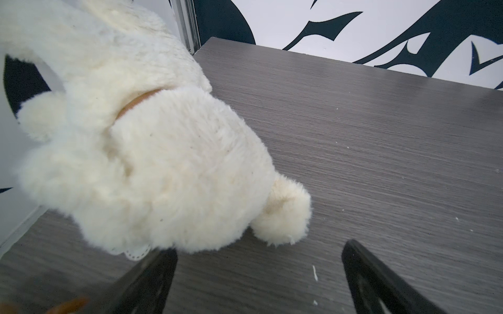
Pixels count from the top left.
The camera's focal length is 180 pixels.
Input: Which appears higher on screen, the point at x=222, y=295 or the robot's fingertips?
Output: the robot's fingertips
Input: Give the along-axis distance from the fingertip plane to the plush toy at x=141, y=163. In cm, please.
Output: 0.9 cm
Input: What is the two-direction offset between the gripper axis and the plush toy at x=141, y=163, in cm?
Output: 5.3 cm to the left; 4.6 cm up
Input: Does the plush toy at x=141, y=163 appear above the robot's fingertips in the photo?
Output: yes
